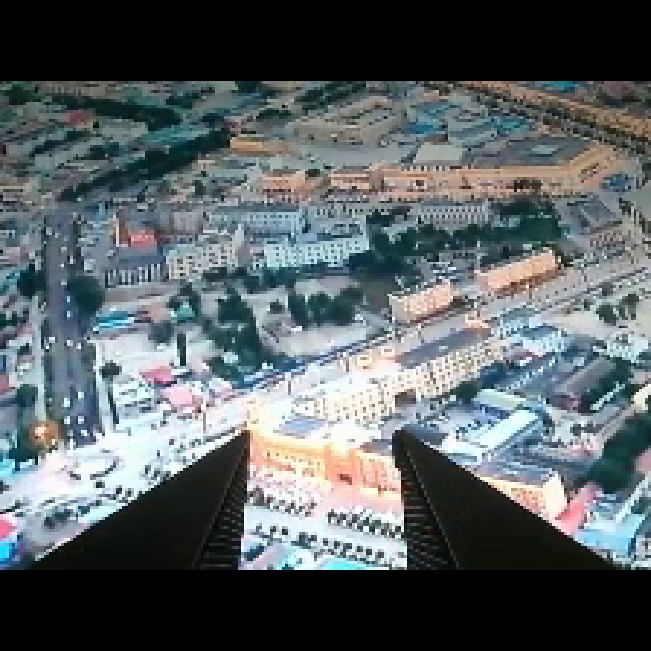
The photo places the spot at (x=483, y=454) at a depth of 33.7 cm.
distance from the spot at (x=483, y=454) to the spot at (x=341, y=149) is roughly 18.5 cm
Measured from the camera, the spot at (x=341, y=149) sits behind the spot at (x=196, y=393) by 6.2 cm.
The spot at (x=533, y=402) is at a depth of 35.4 cm.
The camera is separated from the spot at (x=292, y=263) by 36.4 cm.
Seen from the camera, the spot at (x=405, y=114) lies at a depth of 40.9 cm.
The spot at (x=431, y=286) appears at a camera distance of 36.4 cm.
